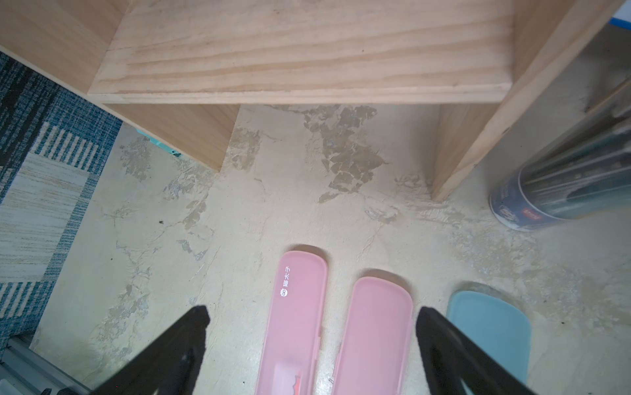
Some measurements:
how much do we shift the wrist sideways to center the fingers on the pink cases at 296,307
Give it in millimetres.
22 mm to the left, more or less.
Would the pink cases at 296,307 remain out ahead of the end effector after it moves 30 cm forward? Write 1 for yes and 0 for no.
0
